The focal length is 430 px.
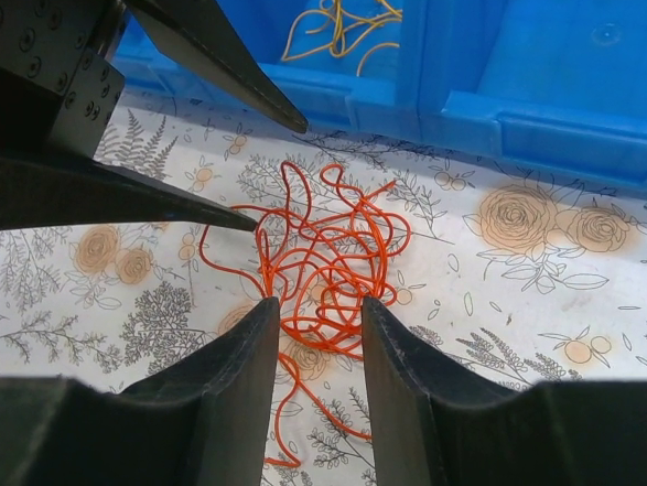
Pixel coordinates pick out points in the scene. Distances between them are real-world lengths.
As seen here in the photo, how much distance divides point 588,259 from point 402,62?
0.454ft

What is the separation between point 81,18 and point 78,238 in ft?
0.783

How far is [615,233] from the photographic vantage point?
22.4cm

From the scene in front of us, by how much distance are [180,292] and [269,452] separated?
118 millimetres

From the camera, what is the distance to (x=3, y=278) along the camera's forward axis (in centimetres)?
33.9

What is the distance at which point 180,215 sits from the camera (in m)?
0.168

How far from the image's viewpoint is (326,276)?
260 mm

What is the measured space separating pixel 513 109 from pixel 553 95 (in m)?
0.078

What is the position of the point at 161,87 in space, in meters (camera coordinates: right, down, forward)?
(-0.121, -0.116, 0.324)

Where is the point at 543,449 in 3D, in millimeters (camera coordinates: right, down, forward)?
(17, 16, 33)

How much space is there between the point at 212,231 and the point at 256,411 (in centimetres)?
21.3

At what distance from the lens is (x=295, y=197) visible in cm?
28.9

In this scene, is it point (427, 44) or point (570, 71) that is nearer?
point (427, 44)

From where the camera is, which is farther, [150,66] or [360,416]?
[150,66]

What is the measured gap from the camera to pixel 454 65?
212 mm

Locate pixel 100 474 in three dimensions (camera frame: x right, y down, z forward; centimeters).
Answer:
(-2.0, 2.1, 3.9)

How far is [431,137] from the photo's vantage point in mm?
239

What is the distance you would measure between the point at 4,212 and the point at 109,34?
8.3 cm

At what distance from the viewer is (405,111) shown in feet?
0.748

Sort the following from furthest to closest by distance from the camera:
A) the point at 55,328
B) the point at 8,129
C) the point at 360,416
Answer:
the point at 55,328 → the point at 360,416 → the point at 8,129

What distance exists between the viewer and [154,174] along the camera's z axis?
1.096 ft

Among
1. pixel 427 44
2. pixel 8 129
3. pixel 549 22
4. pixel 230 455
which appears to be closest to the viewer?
pixel 230 455

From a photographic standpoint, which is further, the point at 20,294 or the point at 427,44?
the point at 20,294
